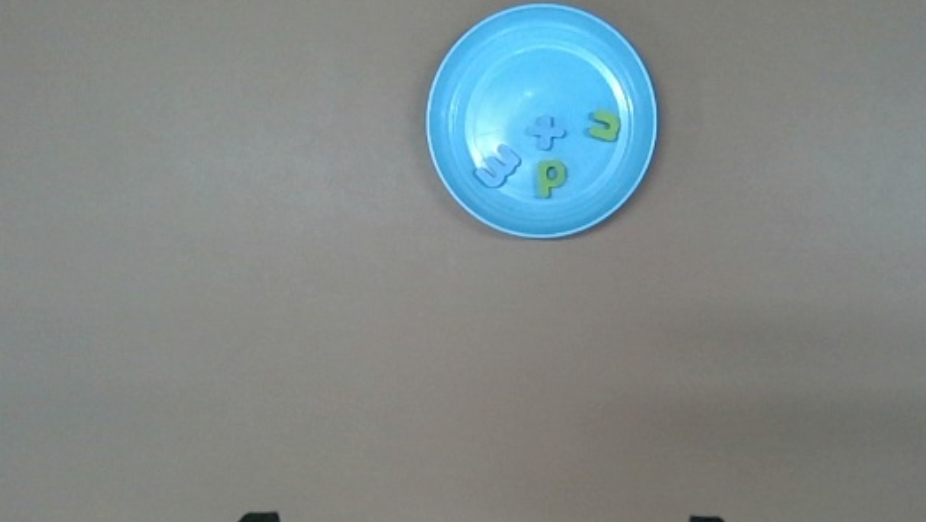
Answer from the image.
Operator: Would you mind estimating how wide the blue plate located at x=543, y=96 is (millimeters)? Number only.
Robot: 198
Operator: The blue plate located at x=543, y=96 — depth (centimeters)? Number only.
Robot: 61.0
